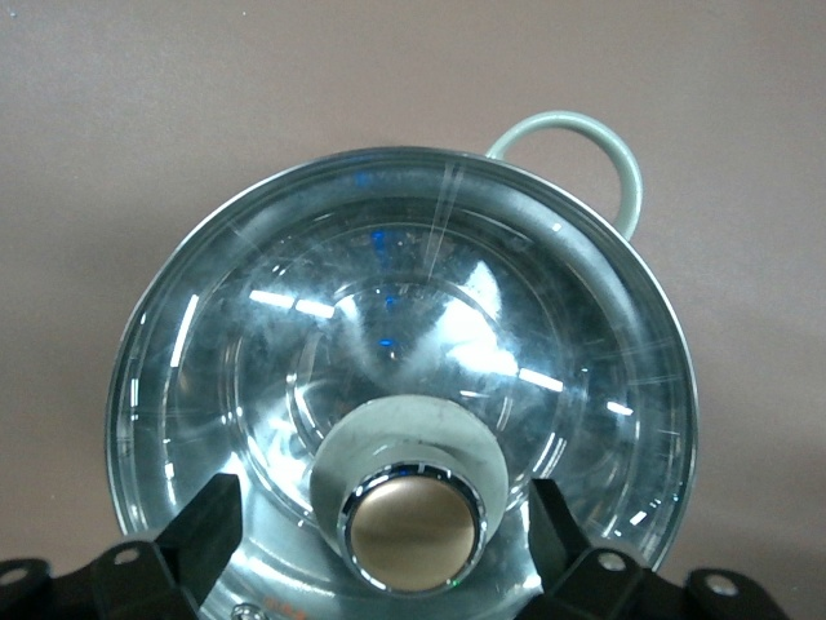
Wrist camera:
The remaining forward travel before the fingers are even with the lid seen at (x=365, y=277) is 11.0 cm.
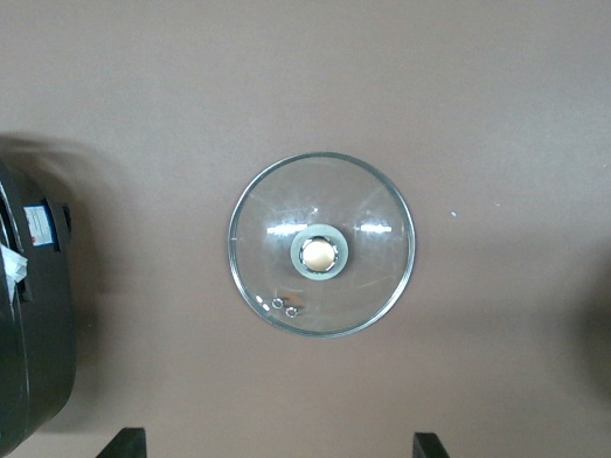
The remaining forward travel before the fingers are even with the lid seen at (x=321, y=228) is 39.7 cm.
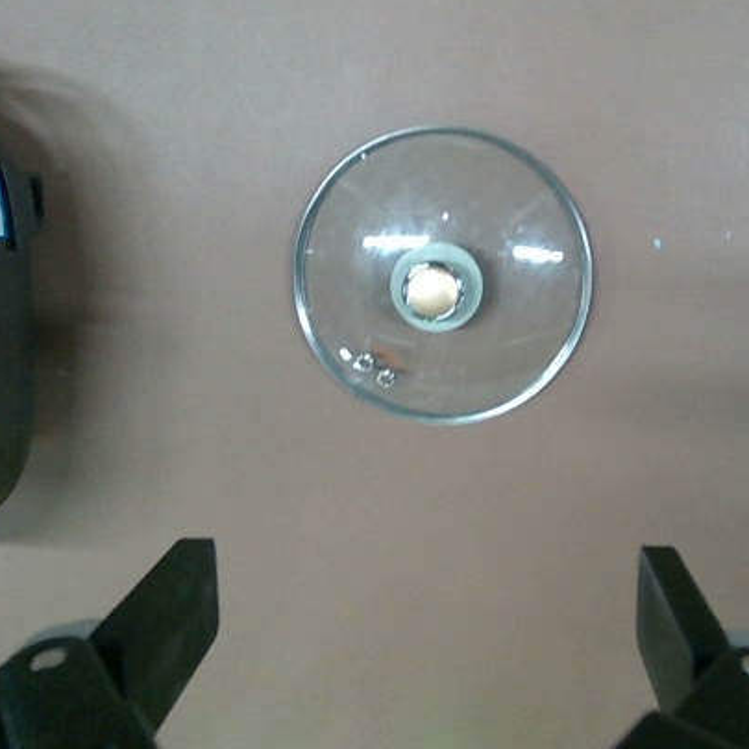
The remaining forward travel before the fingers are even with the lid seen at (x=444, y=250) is 38.8 cm.
